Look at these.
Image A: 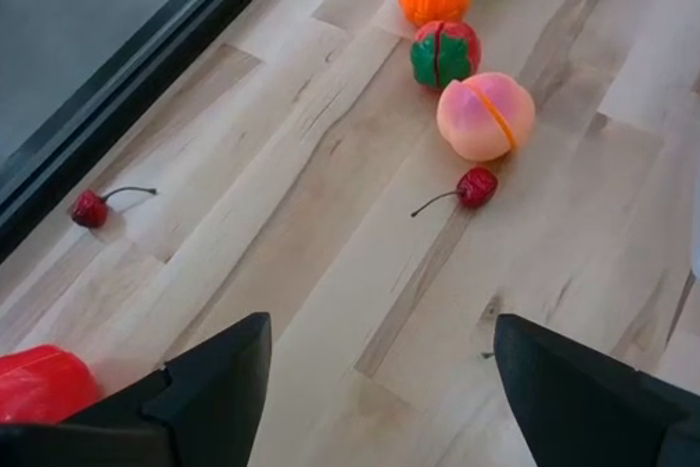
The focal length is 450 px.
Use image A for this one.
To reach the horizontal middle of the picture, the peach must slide left.
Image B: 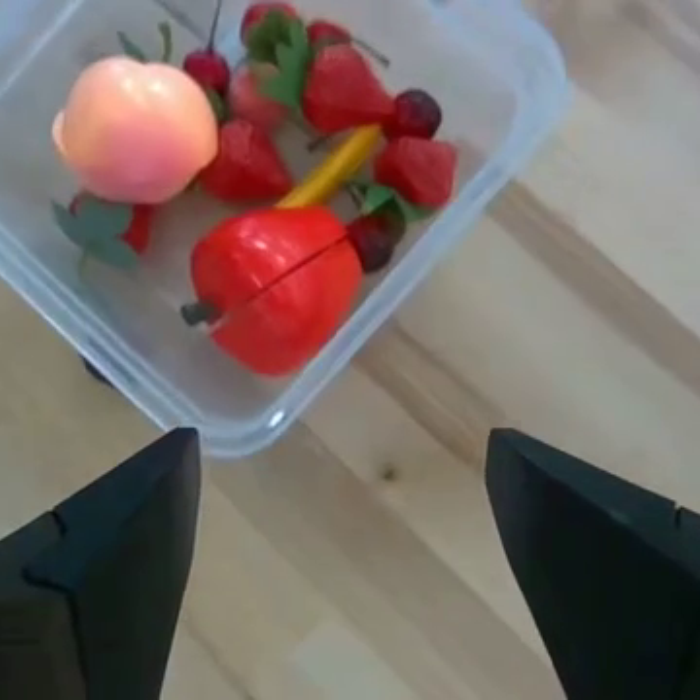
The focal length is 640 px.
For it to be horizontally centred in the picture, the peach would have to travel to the right.
